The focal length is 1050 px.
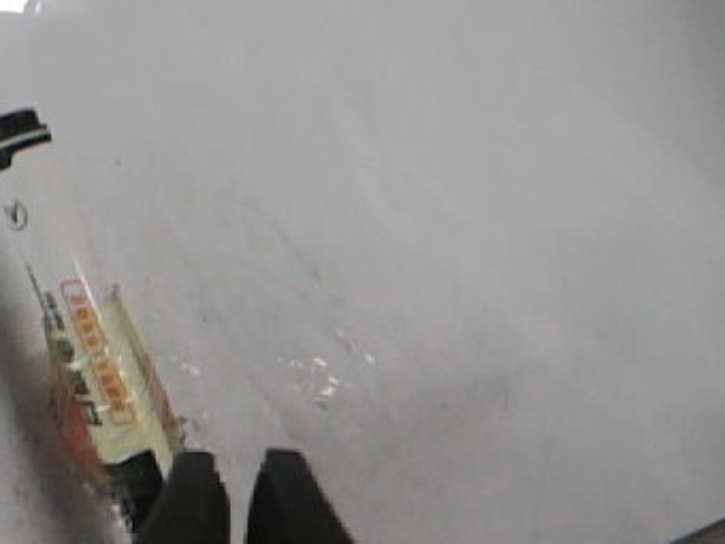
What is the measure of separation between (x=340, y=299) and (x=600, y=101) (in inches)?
7.19

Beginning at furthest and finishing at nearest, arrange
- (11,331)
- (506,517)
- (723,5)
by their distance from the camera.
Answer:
(723,5) → (506,517) → (11,331)

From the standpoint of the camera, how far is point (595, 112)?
0.444 m

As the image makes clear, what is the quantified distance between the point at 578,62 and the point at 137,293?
0.251 m

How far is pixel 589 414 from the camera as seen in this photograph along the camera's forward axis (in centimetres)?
41.4

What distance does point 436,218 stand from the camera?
14.38 inches

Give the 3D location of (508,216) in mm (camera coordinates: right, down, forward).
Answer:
(54, -21, 398)

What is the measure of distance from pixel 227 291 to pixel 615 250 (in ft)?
0.711

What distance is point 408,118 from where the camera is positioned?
0.360 m

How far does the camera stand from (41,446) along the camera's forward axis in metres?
0.218

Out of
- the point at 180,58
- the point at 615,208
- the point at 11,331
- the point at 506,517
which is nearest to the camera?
the point at 11,331

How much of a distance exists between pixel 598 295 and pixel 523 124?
0.077m

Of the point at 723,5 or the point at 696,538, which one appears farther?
the point at 723,5

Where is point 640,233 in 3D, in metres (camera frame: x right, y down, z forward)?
(0.116, -0.017, 0.459)

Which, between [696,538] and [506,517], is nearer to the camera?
[506,517]

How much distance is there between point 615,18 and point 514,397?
18.5cm

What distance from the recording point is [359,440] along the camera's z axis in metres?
0.311

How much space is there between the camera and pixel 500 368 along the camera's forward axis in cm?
37.6

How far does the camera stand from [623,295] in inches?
17.55

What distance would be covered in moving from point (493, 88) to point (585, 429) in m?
0.132

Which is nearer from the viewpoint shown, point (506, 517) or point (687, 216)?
point (506, 517)

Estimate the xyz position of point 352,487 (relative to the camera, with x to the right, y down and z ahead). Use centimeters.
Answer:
(-0.3, 6.1, 30.4)

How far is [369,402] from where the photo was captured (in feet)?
1.049
